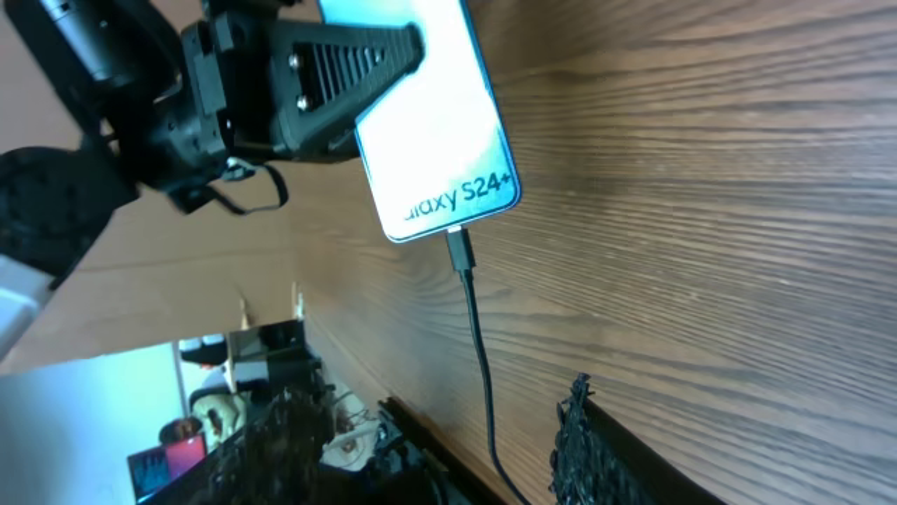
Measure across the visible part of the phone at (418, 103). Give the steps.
Actual size: about 7.1 cm
Edge pixels: (357, 122), (489, 83)
Apparent size = sqrt((489 - 357)^2 + (122 - 83)^2) = 138 px
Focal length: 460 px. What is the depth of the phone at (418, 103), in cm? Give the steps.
Distance from the camera = focal length * actual size / apparent size = 460 * 7.1 / 138 = 23.7 cm
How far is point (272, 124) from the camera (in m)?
0.235
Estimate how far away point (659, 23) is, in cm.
23.3
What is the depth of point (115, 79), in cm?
25.3
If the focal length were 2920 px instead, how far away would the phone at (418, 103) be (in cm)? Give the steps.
Distance from the camera = focal length * actual size / apparent size = 2920 * 7.1 / 138 = 150.2 cm
